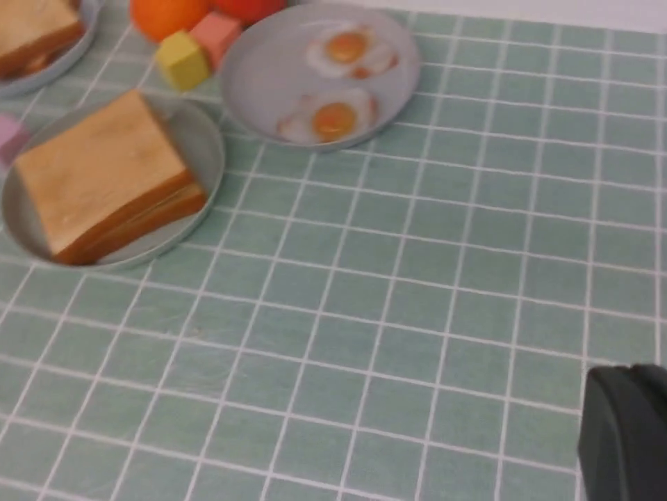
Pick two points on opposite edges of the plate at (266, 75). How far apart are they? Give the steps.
True size ≈ 18.2 cm
Edge pixels: (224, 58), (413, 91)
Size in the image = √((413 − 224)² + (91 − 58)²) = 192 px
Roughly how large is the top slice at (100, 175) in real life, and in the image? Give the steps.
True size ≈ 11.6 cm
Edge pixels: (38, 213), (167, 135)
Size in the image = √((167 − 38)² + (213 − 135)²) = 151 px
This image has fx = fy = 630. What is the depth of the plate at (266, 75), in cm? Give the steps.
Depth = focal length × true size ÷ size in the image = 630 × 18.2 ÷ 192 = 59.7 cm
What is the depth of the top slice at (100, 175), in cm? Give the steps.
Depth = focal length × true size ÷ size in the image = 630 × 11.6 ÷ 151 = 48.4 cm
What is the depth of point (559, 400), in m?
0.424
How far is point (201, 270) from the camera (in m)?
0.499
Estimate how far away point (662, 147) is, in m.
0.535
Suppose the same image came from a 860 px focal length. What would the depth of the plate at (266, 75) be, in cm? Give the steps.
Depth = focal length × true size ÷ size in the image = 860 × 18.2 ÷ 192 = 81.5 cm
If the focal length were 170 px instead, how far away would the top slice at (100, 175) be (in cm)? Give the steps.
Depth = focal length × true size ÷ size in the image = 170 × 11.6 ÷ 151 = 13.1 cm
